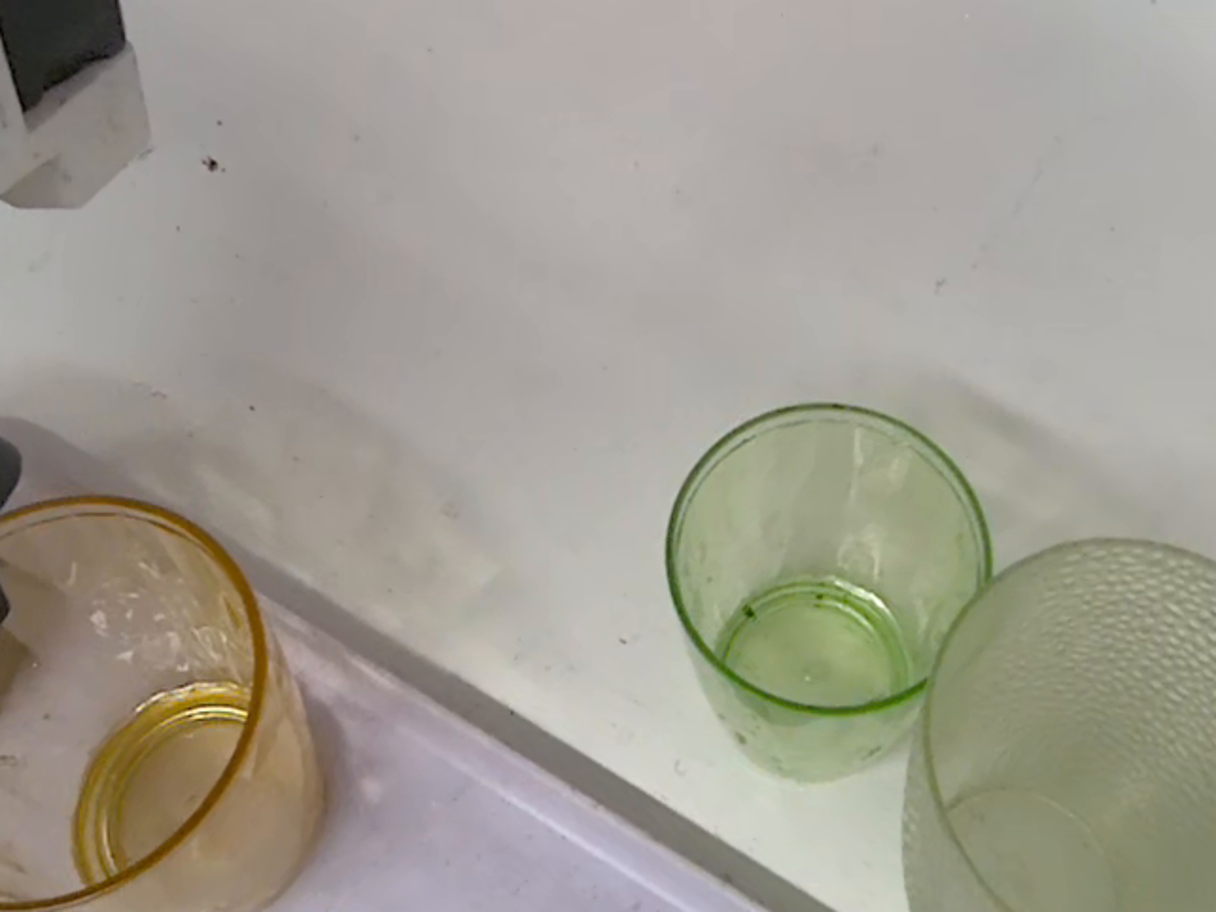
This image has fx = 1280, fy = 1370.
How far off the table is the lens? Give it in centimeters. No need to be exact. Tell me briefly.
It's 33 centimetres up.
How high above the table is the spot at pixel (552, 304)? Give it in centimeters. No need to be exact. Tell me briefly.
It's 0 centimetres up.
